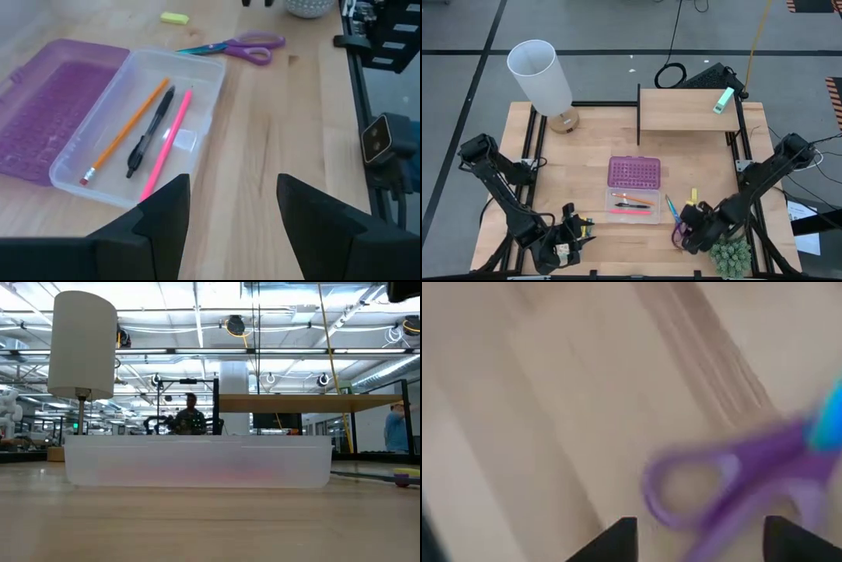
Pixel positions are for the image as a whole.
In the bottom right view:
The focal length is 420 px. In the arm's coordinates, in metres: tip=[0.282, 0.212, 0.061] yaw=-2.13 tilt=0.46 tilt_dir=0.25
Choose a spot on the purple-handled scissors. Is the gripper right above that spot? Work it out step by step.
Purple-handled scissors: pixel (762, 505)
Going straight down, the gripper lands at: (740, 498)
Gap right in the picture ≈ 0.009 m
Gap up in the picture ≈ -0.003 m
Picture right, in the arm's axes = (cos(yaw), sin(yaw)) = (cos(-2.13), sin(-2.13)) = (-0.531, -0.848)
Picture up, in the arm's axes = (-sin(yaw), cos(yaw)) = (0.848, -0.531)
Move = gap right × picture right + gap up × picture up = 0.009 × (-0.531, -0.848) + (-0.003) × (0.848, -0.531) = (-0.007, -0.006) m
New position = tip + move = (0.282, 0.212) + (-0.007, -0.006) = (0.275, 0.206) m
Distance to move = √((-0.007)² + (-0.006)²) = 0.009 m
Lined up (within 0.02 m)? 0.009 < 0.02, so yes
